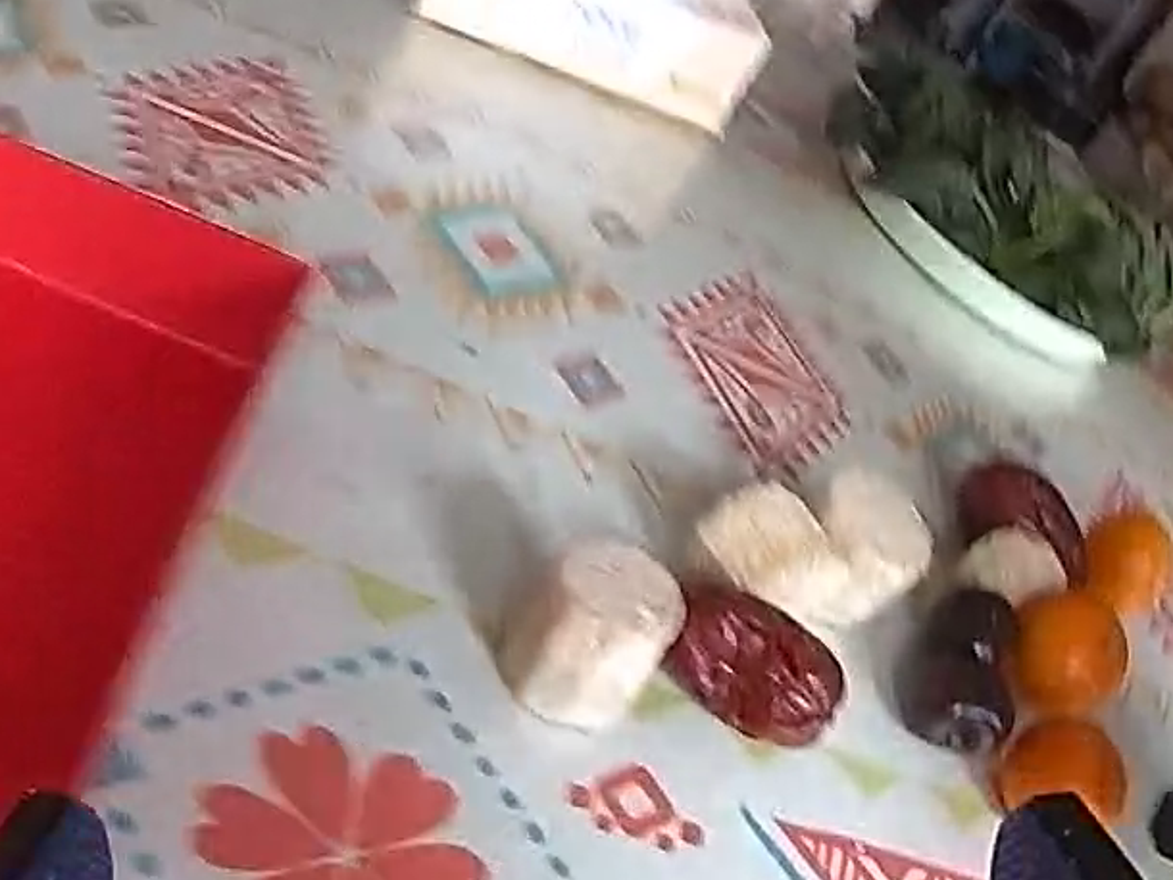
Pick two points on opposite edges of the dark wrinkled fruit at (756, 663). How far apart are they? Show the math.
Actual size ≈ 2.7 cm
Edges: (717, 715), (791, 617)
Apparent size = sqrt((791 - 717)^2 + (715 - 617)^2) = 123 px
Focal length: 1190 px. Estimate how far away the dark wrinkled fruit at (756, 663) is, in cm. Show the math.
Depth = focal length * actual size / apparent size = 1190 * 2.7 / 123 = 26.1 cm
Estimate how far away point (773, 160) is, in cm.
50.7
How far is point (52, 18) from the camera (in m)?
0.341
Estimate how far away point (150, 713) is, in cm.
20.3
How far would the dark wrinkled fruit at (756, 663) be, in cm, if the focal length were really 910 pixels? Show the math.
Depth = focal length * actual size / apparent size = 910 * 2.7 / 123 = 20.0 cm
